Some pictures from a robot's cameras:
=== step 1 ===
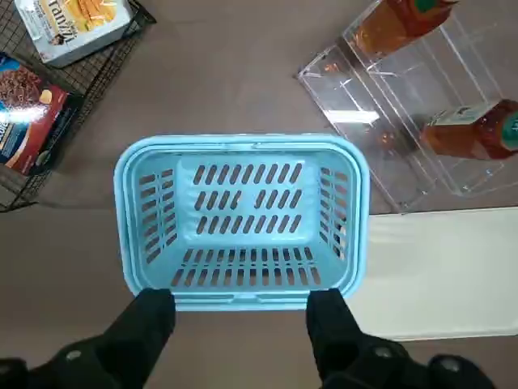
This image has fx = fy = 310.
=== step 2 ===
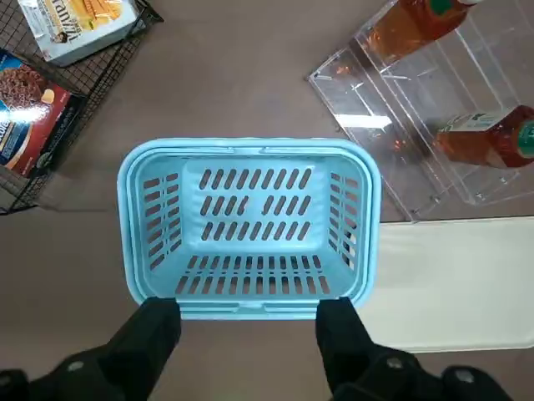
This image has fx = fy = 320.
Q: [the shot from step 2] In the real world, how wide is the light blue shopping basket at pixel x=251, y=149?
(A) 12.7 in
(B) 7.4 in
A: A
